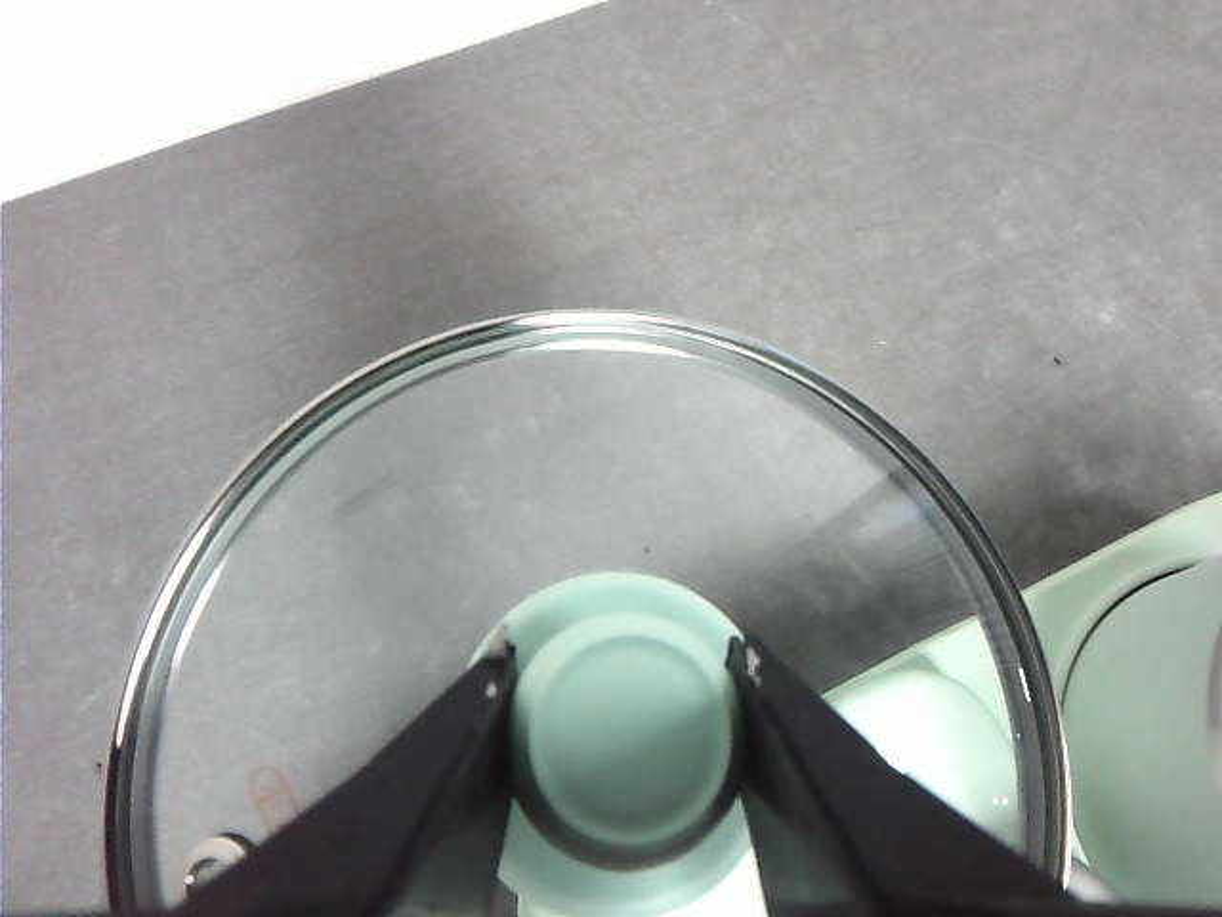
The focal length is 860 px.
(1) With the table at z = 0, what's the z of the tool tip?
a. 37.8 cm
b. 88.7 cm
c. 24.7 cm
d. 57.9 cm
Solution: c. 24.7 cm
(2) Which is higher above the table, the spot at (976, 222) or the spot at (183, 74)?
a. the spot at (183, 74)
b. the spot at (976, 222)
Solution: a. the spot at (183, 74)
